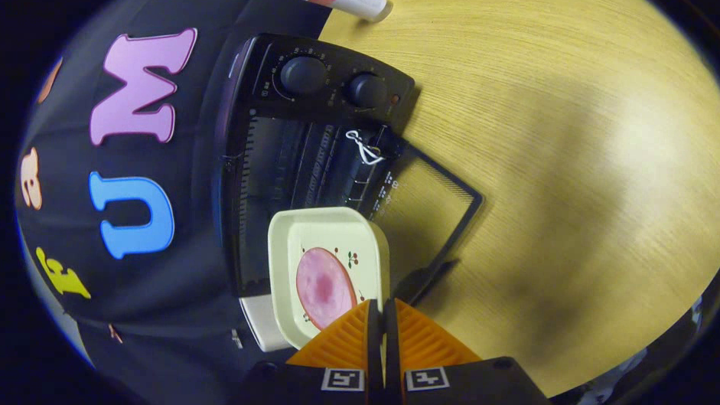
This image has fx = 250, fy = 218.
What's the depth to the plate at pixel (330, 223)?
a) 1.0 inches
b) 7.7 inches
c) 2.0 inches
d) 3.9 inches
b)

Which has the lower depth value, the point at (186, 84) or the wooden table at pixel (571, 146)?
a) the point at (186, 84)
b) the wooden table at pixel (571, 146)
b)

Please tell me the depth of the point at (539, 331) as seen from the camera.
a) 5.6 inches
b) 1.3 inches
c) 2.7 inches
a)

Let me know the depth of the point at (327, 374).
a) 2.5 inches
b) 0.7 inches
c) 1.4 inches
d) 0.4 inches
a)

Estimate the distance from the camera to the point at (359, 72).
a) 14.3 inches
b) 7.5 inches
b)

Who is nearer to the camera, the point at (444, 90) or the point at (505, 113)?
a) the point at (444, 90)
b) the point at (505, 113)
b)

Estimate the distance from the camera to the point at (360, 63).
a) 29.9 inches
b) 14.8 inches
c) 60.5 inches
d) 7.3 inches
d)

